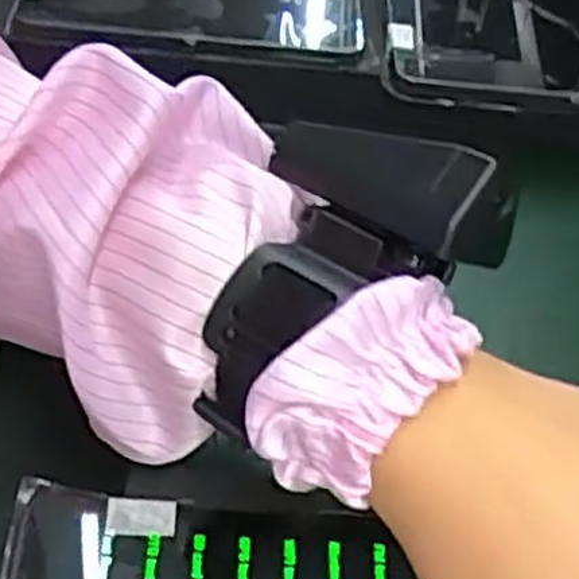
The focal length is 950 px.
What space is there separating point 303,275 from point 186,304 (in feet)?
0.108

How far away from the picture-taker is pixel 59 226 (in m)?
0.247

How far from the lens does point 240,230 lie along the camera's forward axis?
0.855ft

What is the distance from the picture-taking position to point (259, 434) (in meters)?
0.240

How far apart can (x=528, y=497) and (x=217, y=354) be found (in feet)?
0.281

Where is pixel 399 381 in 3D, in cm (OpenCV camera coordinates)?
(2.7, 2.3, 23.5)

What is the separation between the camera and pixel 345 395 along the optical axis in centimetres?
23.5

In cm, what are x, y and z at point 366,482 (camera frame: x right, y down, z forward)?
(1.9, 4.8, 24.0)

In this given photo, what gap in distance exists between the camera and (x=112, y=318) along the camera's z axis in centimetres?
26.7

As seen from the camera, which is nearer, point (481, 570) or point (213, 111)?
point (481, 570)

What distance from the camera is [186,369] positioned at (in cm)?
25.4

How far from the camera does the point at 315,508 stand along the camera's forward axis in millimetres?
291

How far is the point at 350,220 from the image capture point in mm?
264

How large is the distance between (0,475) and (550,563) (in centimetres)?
18.4

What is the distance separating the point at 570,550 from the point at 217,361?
0.098 meters

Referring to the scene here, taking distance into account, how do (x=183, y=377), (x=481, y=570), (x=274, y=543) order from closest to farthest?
(x=481, y=570)
(x=183, y=377)
(x=274, y=543)

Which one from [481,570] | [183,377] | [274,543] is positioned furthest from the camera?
[274,543]

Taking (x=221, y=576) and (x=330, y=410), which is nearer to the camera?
(x=330, y=410)

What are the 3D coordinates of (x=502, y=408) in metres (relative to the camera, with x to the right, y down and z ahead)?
(0.053, 0.029, 0.238)

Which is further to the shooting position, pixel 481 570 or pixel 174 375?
pixel 174 375

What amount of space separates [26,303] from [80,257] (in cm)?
3.9

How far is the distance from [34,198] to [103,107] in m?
0.032

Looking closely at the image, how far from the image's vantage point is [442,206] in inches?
10.14
